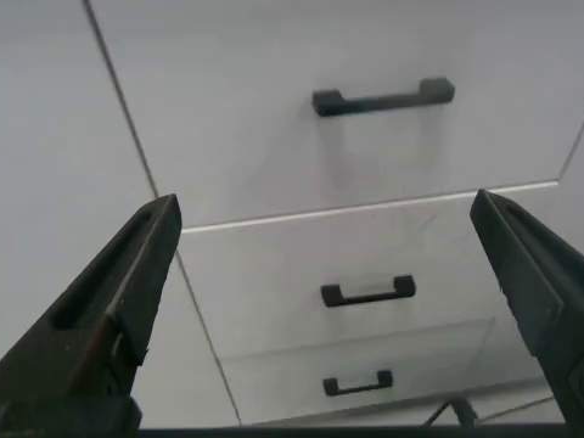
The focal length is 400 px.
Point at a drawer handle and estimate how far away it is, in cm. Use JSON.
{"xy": [437, 89], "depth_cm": 27.7}
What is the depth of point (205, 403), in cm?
55.9
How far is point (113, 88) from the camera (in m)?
0.25
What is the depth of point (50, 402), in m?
0.06
